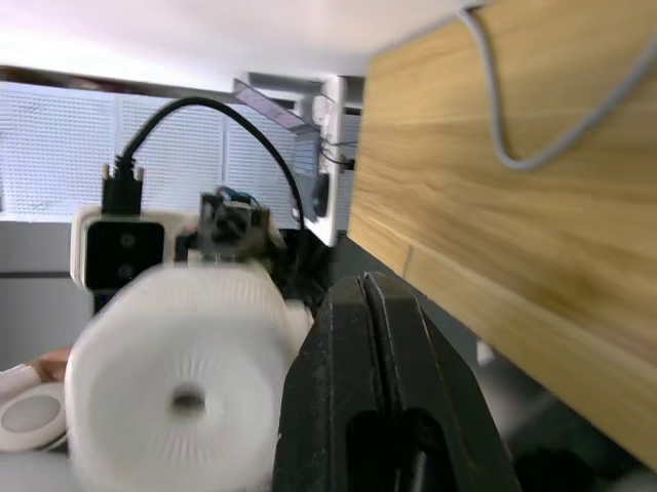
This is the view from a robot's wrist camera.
Input: Answer this for the image: the point at [295, 388] closer to the camera than the point at [506, 56]? True or false?
Output: True.
Input: Estimate depth: the point at [549, 44].
Output: ~30.8 cm.
Input: In this image, which is closer: the point at [111, 226] or the point at [617, 395]?
Output: The point at [111, 226].
Input: Can you tell how far the point at [603, 243] is from the camera?
Output: ~26.0 cm.
Input: Depth of the point at [513, 200] from the viewer?
Output: ~33.7 cm.
